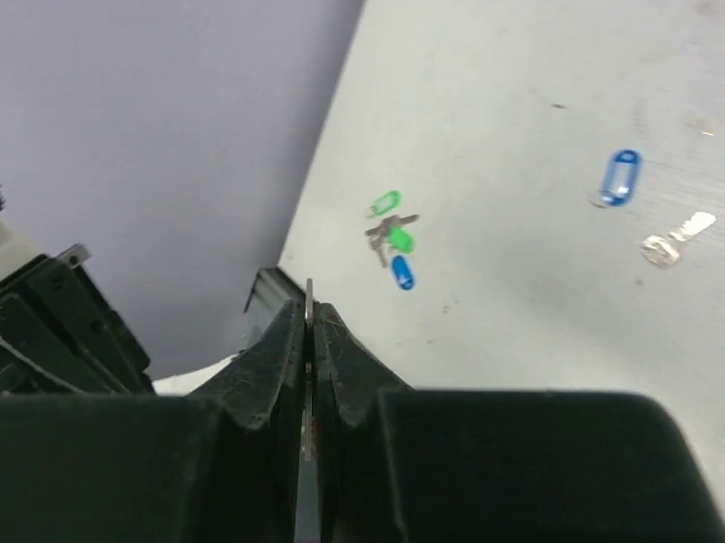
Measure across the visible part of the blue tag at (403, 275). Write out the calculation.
Real span ≈ 4.6 cm
Endpoints: (395, 256), (409, 289)
Span in the image = √((409 − 395)² + (289 − 256)²) = 36 px
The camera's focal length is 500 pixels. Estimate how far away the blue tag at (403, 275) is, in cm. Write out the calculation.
Distance from the camera = focal length × real span / span in the image = 500 × 4.6 / 36 = 63.9 cm
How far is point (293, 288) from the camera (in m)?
0.830
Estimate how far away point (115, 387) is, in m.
0.277
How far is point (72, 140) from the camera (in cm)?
67.8
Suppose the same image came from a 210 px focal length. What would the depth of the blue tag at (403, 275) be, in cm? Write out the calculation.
Distance from the camera = focal length × real span / span in the image = 210 × 4.6 / 36 = 26.8 cm
